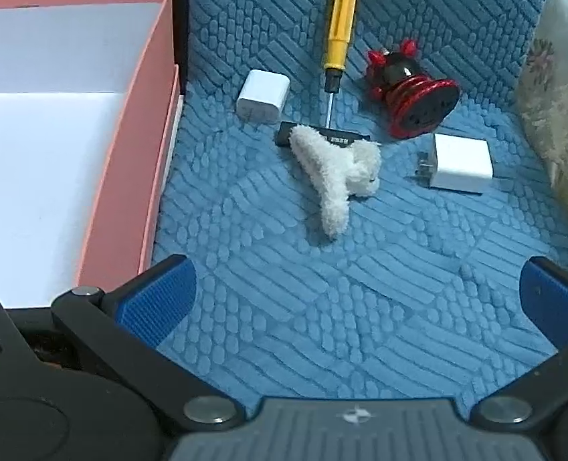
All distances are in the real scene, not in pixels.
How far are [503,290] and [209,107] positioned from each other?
0.319 m

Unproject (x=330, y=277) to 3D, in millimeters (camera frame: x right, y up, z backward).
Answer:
(34, -35, -373)

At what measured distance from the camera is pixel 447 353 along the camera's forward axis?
33.4 centimetres

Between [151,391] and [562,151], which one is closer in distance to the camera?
[151,391]

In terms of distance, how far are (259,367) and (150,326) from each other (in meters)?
0.219

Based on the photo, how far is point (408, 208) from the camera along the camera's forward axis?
0.421 metres

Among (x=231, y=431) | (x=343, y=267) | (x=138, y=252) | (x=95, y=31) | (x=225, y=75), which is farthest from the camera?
(x=225, y=75)

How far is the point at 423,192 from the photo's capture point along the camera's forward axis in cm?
43.5

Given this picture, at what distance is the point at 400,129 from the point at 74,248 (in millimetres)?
310

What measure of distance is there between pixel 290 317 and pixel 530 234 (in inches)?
8.91

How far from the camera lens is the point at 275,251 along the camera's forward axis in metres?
0.386

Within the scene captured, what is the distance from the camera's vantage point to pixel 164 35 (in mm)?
398

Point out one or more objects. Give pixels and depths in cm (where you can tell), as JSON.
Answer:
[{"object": "yellow screwdriver", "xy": [340, 26], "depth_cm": 43.8}, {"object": "pink box", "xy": [126, 153], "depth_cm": 29.5}, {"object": "blue cushion", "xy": [360, 293], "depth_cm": 36.5}, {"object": "black USB stick", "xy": [340, 137]}]

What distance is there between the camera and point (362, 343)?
1.111 ft

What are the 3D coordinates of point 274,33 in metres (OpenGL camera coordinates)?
(-0.012, 0.190, -0.463)

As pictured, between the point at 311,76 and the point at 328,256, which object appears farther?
the point at 311,76

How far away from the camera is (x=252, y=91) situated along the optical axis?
1.532 ft

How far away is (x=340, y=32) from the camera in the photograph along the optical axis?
439 millimetres
